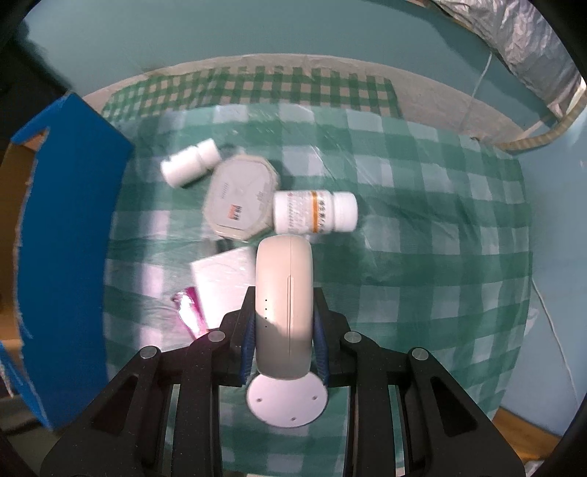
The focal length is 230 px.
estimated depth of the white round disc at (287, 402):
12.9 cm
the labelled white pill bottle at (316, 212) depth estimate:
14.8 cm
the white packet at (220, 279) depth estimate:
14.9 cm
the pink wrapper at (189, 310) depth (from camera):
16.0 cm
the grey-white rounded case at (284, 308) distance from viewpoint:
9.5 cm
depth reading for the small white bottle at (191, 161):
16.6 cm
